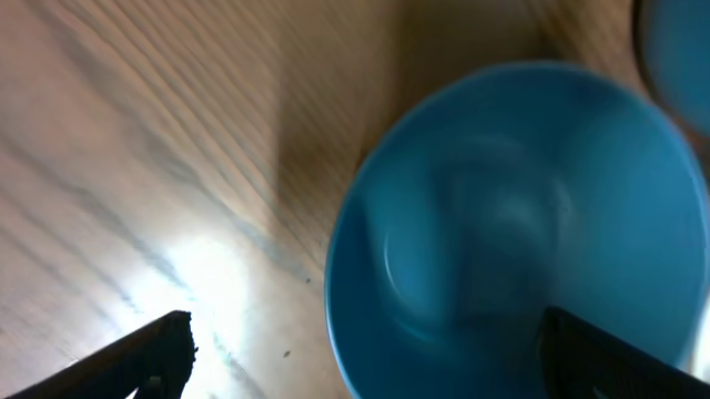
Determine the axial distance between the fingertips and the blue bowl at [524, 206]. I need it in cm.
approximately 11.0 cm

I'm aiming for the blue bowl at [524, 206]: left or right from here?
right

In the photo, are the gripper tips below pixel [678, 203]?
yes

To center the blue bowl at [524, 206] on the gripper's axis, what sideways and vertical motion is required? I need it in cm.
right 9.5 cm and down 2.0 cm

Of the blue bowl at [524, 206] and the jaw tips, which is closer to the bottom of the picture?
the jaw tips

